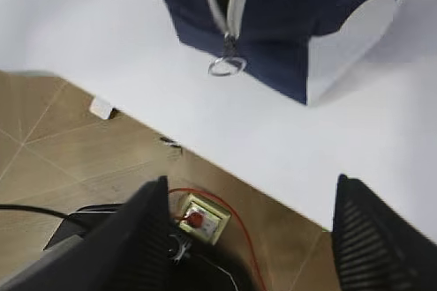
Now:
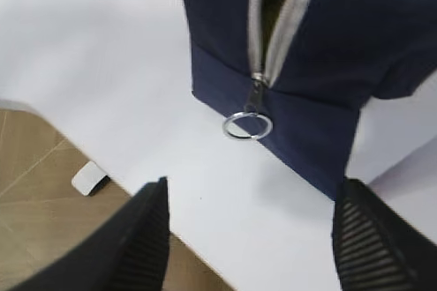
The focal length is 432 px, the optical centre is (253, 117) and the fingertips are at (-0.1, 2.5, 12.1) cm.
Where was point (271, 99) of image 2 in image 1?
[240, 46]
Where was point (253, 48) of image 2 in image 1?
[216, 18]
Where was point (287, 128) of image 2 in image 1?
[257, 62]
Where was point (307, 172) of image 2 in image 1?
[280, 90]
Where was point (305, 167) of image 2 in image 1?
[278, 87]
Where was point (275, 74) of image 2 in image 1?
[237, 32]
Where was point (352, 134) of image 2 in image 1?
[306, 61]
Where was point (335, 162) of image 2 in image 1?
[298, 80]
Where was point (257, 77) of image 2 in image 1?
[225, 34]
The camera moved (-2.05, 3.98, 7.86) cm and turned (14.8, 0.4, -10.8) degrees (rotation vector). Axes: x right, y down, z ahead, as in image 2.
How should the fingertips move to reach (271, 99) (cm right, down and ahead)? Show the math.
Match in image 1: (240, 46)
Lens distortion: small
Without the rotation = (240, 46) rotated by (-14.8, -0.4, 10.8) degrees = (240, 156)
Disparity in y = 156 - 99 = 57 px
Pixels from centre = 156 - 117 = 39 px
Depth = (focal length · move down - pixels from centre · move ahead) / disparity = (432 · 3.98 - 39 · 7.86) / 57 = (1719.36 - 306.54) / 57 = 1412.82 / 57 = 24.8 cm
Right of the camera = (x - centre x) · depth / focal length = (271 - 253) · 24.8 / 432 = 1.0 cm
Down from the camera = (y - centre y) · depth / focal length = (99 - 117) · 24.8 / 432 = -1.0 cm
From the fingertips = (right, down, depth) - fingertips = (1.0, -1.0, 24.8) - (-0.1, 2.5, 12.1) = (1.1, -3.5, 12.7) cm
Between the fingers? no
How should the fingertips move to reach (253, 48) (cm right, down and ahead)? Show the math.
Match in image 1: (216, 18)
Lens distortion: small
Without the rotation = (216, 18) rotated by (-14.8, -0.4, 10.8) degrees = (222, 125)
Disparity in y = 125 - 48 = 77 px
Pixels from centre = 125 - 117 = 8 px
Depth = (focal length · move down - pixels from centre · move ahead) / disparity = (432 · 3.98 - 8 · 7.86) / 77 = (1719.36 - 62.88) / 77 = 1656.48 / 77 = 21.5 cm
Right of the camera = (x - centre x) · depth / focal length = (253 - 253) · 21.5 / 432 = 0.0 cm
Down from the camera = (y - centre y) · depth / focal length = (48 - 117) · 21.5 / 432 = -3.4 cm
From the fingertips = (right, down, depth) - fingertips = (0.0, -3.4, 21.5) - (-0.1, 2.5, 12.1) = (0.1, -5.9, 9.4) cm
Between the fingers? no
